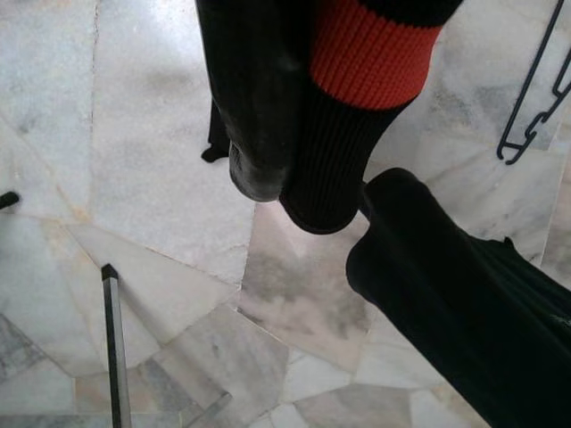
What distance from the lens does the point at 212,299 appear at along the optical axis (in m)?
0.738

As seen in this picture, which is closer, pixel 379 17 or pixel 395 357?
pixel 379 17

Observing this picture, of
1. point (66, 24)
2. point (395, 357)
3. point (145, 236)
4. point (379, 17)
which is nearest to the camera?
point (379, 17)

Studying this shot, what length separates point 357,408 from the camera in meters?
0.869

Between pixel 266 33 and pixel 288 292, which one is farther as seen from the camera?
pixel 288 292

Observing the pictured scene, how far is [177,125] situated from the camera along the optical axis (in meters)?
0.619

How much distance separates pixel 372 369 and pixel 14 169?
82.8cm

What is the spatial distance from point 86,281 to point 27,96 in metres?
0.348

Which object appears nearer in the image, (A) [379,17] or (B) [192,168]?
(A) [379,17]

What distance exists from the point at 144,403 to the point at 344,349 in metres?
0.480

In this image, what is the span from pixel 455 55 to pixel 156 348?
0.808 metres

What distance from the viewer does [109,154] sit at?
62.9 cm

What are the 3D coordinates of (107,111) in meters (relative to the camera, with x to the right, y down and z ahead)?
(-0.302, -0.183, 0.606)

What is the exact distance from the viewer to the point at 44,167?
62.8 cm

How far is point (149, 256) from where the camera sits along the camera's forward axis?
2.288 feet

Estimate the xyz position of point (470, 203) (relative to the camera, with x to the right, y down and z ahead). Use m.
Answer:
(0.352, -0.031, 0.685)

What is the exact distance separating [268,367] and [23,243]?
1.828 feet

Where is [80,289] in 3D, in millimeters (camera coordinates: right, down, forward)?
(-411, 139, 717)

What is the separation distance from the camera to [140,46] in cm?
57.6

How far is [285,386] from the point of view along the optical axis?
831 millimetres

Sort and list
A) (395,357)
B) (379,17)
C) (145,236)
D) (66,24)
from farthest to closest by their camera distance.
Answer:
(395,357), (145,236), (66,24), (379,17)

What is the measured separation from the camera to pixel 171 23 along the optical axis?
22.36 inches

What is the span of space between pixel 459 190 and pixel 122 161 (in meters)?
0.618
